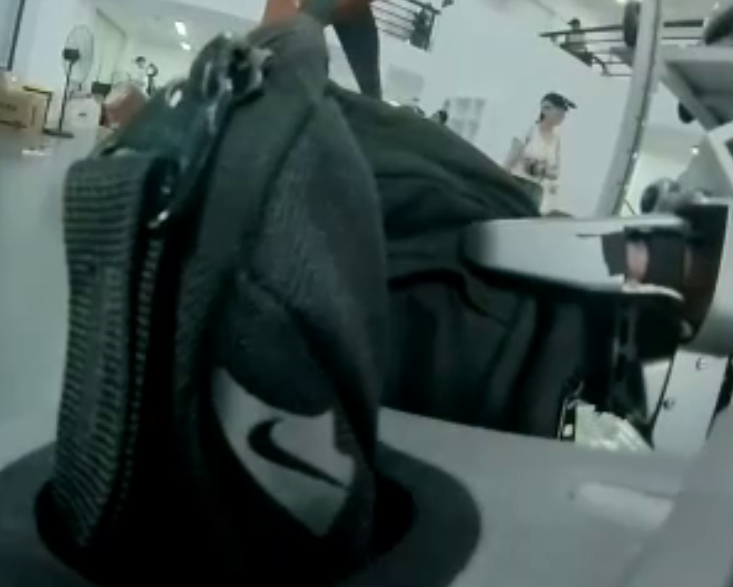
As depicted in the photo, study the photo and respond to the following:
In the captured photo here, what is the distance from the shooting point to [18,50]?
2623 millimetres

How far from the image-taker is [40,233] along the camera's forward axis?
4.359ft

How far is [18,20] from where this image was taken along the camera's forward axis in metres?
2.43

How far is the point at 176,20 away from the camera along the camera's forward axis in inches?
173.00

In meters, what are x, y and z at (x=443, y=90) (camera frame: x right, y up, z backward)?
(1.311, 2.925, -5.306)

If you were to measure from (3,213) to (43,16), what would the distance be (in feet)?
13.23

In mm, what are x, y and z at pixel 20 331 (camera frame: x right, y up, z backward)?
(-1031, -183, -840)

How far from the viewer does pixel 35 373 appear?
2.517ft

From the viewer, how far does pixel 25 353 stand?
0.79m

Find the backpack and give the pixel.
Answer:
(465,247)

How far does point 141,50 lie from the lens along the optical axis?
15.152 ft

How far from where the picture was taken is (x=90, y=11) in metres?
3.71
